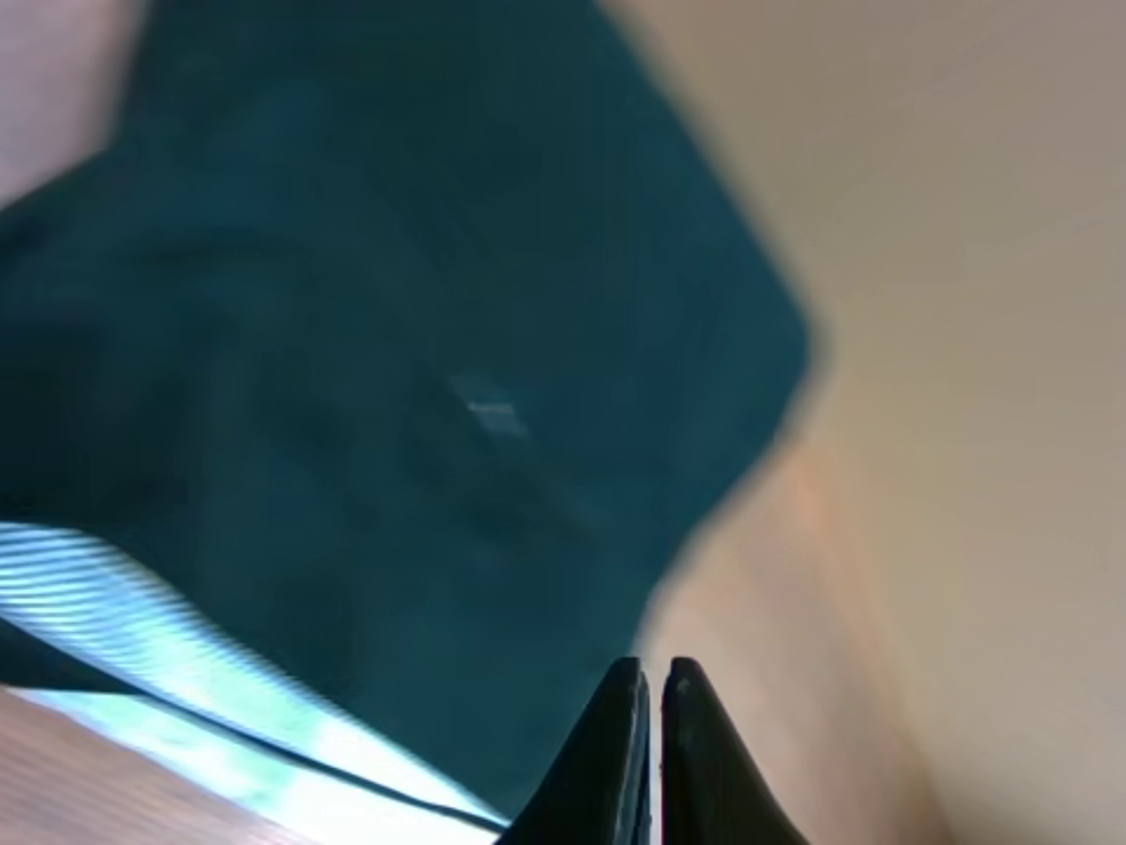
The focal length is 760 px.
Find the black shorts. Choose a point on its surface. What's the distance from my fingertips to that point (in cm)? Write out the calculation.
Where the fingertips would meet: pixel (655, 694), depth: about 9.5 cm
Black shorts: pixel (383, 400), depth: about 24.5 cm
Forward = object depth - fingertip depth = 24.5 - 9.5 = 15.0 cm
Right of the fingertips: about -8.9 cm
Down from the fingertips: about -4.2 cm
Straight-line distance = sqrt(forward^2 + right^2 + down^2) = sqrt(15.0^2 + (-8.9)^2 + (-4.2)^2) = 17.9 cm
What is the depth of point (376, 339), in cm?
24.2
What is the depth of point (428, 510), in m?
0.261
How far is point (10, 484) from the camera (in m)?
0.179
